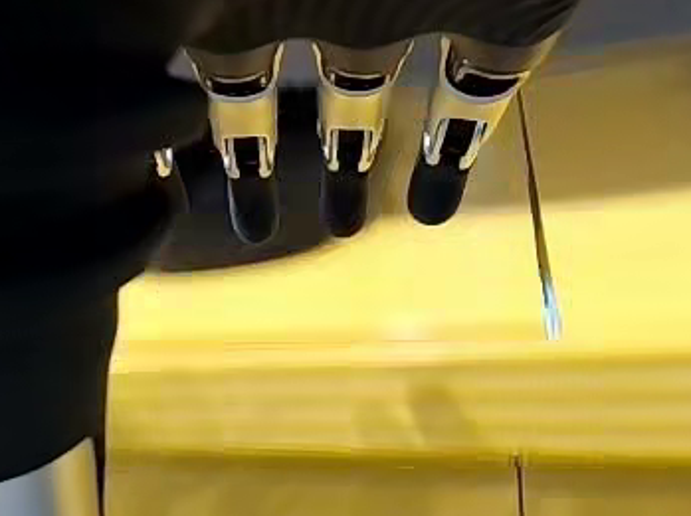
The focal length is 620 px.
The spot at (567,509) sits 19.2 inches from the camera.
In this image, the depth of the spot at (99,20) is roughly 2.0 inches.
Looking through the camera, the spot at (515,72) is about 4.8 inches away.
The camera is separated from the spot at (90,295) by 2.4 inches.
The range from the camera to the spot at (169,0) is 2.2 inches.
